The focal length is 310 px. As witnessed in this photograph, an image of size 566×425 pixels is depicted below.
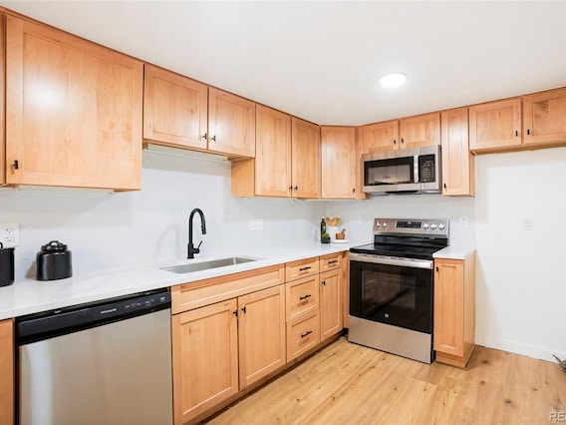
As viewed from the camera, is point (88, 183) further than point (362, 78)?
No

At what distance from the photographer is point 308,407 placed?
203cm

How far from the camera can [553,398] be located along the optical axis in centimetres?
202

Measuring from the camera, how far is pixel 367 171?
323cm

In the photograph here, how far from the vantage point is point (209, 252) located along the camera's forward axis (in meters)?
2.63

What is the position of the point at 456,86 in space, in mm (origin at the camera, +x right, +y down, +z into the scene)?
(1266, -917, 2229)

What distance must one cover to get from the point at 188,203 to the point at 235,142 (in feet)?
1.98

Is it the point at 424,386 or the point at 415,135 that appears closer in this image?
the point at 424,386

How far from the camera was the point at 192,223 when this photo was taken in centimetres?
251

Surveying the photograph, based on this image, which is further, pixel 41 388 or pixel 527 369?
pixel 527 369

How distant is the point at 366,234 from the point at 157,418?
8.58 ft

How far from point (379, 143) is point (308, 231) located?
127 centimetres

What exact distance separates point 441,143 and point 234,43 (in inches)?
79.7

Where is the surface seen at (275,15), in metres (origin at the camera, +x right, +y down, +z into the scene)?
(-0.03, -0.92, 1.47)

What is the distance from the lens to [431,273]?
2.51 m

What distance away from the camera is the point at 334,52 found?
1.79 meters

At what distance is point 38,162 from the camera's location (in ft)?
5.11

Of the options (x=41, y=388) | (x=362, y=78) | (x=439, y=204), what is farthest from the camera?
(x=439, y=204)

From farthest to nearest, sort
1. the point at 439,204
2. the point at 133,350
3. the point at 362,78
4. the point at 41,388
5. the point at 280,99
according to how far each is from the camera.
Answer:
the point at 439,204, the point at 280,99, the point at 362,78, the point at 133,350, the point at 41,388

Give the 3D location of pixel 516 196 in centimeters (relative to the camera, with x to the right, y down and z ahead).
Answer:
(205, -14, 267)

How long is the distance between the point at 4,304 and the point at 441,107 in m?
3.14

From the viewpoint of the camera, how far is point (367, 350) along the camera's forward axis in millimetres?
2832

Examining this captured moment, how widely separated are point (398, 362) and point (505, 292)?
1175 millimetres
